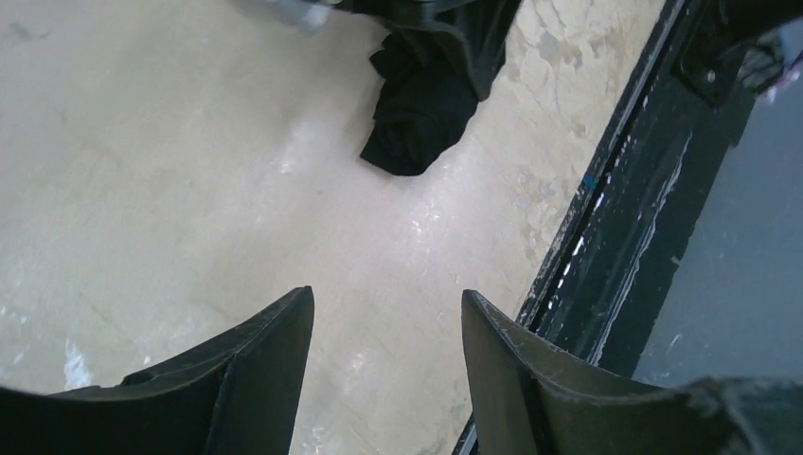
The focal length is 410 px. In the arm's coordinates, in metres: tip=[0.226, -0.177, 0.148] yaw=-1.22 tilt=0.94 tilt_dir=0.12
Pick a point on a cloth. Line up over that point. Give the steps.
Cloth: at (427, 101)
Spot straight below the gripper: (332, 277)
Error right in the picture ≈ 0.051 m
Error up in the picture ≈ 0.113 m
Picture right, in the arm's axes = (cos(yaw), sin(yaw)) = (cos(-1.22), sin(-1.22)) = (0.344, -0.939)
Picture up, in the arm's axes = (-sin(yaw), cos(yaw)) = (0.939, 0.344)
Move = error right × picture right + error up × picture up = 0.051 × (0.344, -0.939) + 0.113 × (0.939, 0.344) = (0.124, -0.009) m
Goal = tip + move = (0.226, -0.177) + (0.124, -0.009) = (0.350, -0.186) m
Distance to move = √(0.124² + (-0.009)²) = 0.124 m
Lined up to begin with (within 0.02 m)? 0.124 ≥ 0.02, so no
